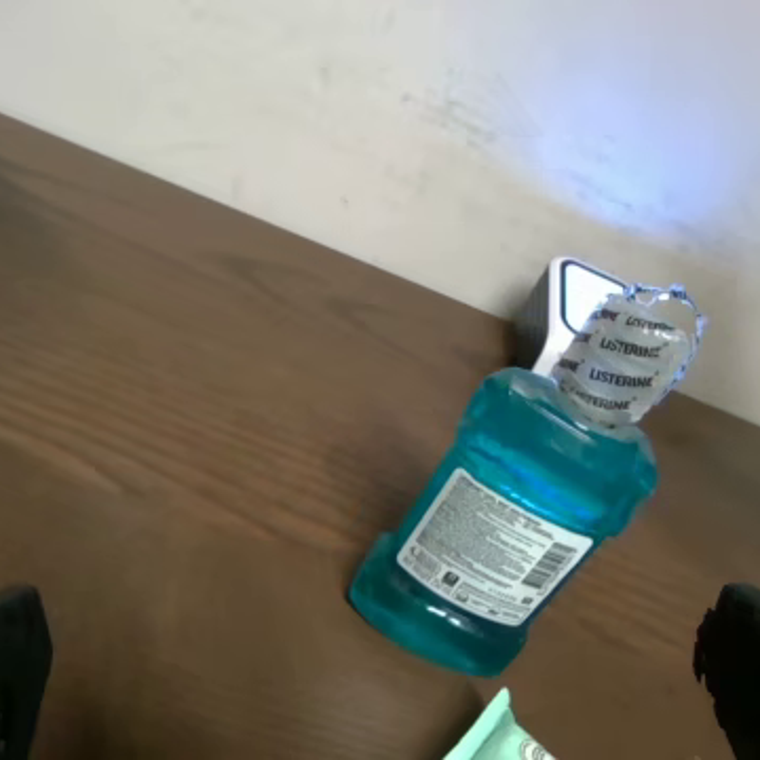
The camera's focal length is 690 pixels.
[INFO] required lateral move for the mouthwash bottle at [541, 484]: Right.
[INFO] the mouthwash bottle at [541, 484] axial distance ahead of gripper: 5.2 inches.
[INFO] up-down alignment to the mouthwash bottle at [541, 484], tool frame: Down 2.7 inches.
